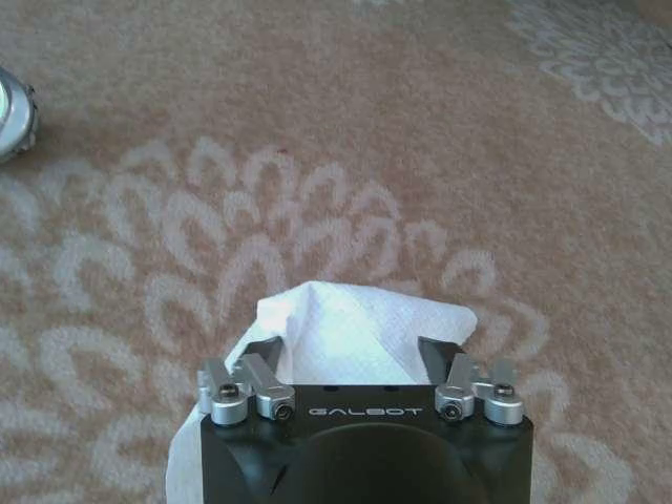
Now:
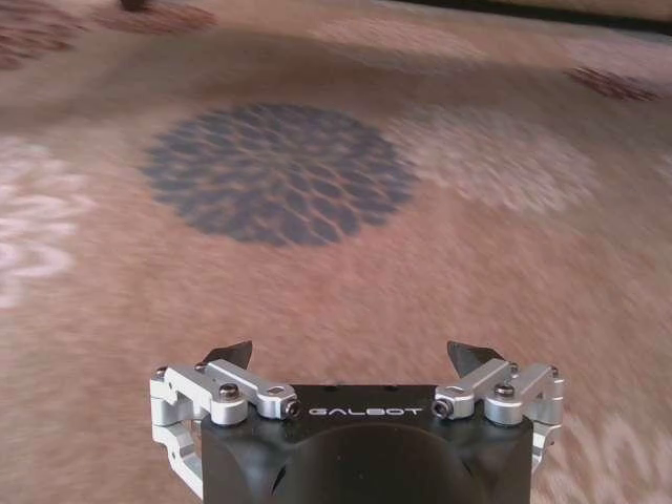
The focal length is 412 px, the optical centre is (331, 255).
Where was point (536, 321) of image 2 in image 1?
[292, 83]
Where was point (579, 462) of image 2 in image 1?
[269, 189]
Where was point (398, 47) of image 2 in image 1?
out of view
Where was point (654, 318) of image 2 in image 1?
[424, 101]
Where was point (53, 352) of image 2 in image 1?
out of view
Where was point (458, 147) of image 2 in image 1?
out of view
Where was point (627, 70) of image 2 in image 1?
out of view
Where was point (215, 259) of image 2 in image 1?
out of view
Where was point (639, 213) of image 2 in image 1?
[463, 24]
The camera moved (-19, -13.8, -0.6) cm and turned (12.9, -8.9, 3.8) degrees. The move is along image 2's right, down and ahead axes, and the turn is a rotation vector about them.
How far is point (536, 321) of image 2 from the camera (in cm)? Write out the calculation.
In image 1: (292, 83)
Lens distortion: small
With the camera's turn undone = (292, 83) rotated by (-12.9, 8.9, -3.8) degrees = (349, 185)
Parallax in x = 349 − 536 = -187 px
Pixels from centre = 349 − 331 = 18 px
Depth = (focal length × move right − pixels from centre × move ahead) / parallax = (412 × (-19) − 18 × (-0.6)) / (-187) = (-7828 − (-10.8)) / (-187) = -7817.2 / (-187) = 41.8 cm
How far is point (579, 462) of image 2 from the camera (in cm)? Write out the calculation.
In image 1: (269, 189)
Lens distortion: small
With the camera's turn undone = (269, 189) rotated by (-12.9, 8.9, -3.8) degrees = (333, 285)
Parallax in x = 333 − 579 = -246 px
Pixels from centre = 333 − 331 = 2 px
Depth = (focal length × move right − pixels from centre × move ahead) / parallax = (412 × (-19) − 2 × (-0.6)) / (-246) = (-7828 − (-1.2)) / (-246) = -7826.8 / (-246) = 31.8 cm
